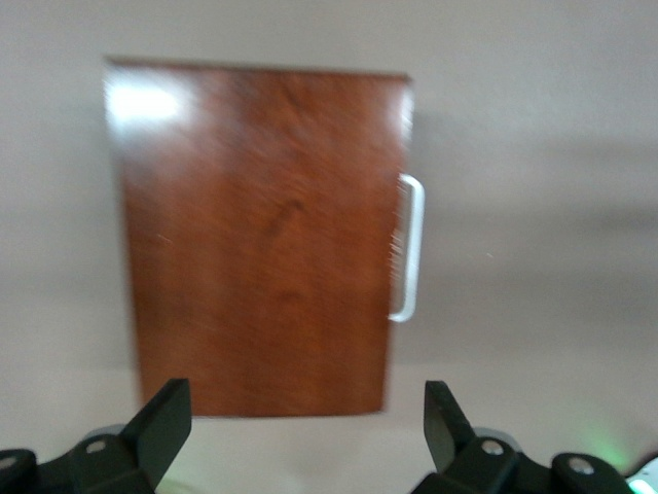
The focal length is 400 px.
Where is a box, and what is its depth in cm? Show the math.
Location: (262, 236)
Edge pixels: (264, 68), (264, 417)
Size in pixels = 417 - 68 = 349 px
Real size ≈ 33.8 cm
Distance from the camera = focal length · real size / size in pixels = 400 · 33.8 / 349 = 38.7 cm
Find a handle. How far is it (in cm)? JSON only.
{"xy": [408, 246], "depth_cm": 61.1}
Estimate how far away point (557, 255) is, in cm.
63.8
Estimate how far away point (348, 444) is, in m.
0.687
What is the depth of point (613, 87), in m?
0.582
